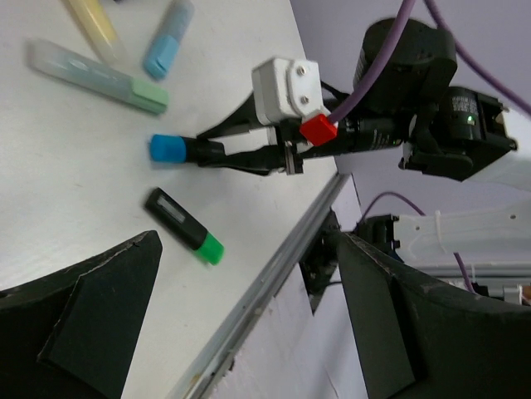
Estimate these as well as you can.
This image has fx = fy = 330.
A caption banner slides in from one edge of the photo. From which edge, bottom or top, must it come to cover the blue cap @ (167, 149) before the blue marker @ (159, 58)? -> bottom
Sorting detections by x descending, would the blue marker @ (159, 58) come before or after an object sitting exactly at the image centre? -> after
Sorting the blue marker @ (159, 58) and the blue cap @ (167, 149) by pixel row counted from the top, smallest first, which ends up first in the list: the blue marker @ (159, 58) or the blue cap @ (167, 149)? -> the blue marker
